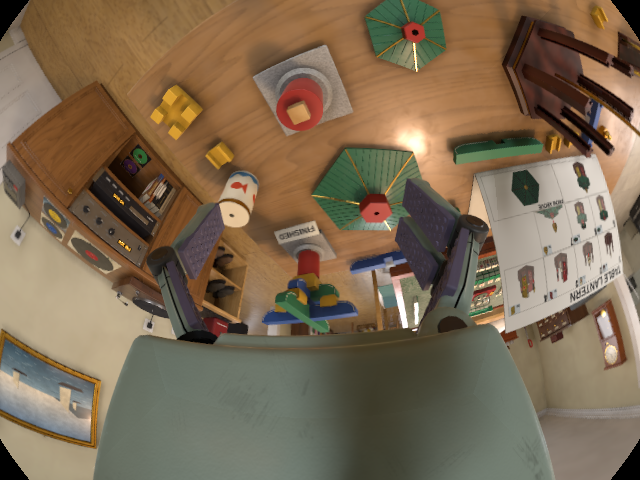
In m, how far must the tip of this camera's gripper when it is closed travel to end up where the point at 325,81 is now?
0.20

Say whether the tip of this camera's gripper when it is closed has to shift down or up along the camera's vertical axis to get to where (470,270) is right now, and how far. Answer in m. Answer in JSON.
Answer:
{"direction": "down", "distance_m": 0.024}

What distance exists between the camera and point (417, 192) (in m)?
0.11

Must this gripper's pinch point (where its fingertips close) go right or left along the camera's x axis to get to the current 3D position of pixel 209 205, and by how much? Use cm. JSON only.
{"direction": "left", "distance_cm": 5.9}

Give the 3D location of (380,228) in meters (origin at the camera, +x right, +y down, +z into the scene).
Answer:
(0.125, -0.024, 0.458)

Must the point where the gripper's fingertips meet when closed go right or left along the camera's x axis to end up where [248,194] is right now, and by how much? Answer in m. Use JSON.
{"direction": "left", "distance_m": 0.107}

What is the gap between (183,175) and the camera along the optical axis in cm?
127.5

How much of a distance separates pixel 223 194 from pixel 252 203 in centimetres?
4.9

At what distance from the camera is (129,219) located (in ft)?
2.96

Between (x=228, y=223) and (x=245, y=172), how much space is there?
0.09 m

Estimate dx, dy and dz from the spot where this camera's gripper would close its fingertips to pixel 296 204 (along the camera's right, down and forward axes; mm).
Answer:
(-39, -53, 294)

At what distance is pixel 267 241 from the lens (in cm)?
51.5

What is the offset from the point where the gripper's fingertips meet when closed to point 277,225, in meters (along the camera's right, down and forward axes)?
(-0.084, -0.016, 0.341)

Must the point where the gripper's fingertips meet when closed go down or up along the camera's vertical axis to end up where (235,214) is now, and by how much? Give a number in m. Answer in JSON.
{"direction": "up", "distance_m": 0.025}

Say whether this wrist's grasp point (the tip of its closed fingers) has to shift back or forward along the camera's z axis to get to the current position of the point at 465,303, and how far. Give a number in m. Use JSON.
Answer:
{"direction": "back", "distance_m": 0.077}

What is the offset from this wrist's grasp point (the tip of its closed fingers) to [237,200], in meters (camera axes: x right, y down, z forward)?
(-0.117, -0.044, 0.187)

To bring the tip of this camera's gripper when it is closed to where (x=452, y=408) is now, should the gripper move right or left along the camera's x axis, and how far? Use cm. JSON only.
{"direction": "right", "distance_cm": 2.7}

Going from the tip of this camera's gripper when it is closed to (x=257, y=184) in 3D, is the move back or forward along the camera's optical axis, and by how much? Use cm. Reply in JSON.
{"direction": "forward", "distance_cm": 24.3}

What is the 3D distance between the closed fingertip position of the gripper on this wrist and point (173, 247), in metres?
0.08

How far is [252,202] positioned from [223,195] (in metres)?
0.05
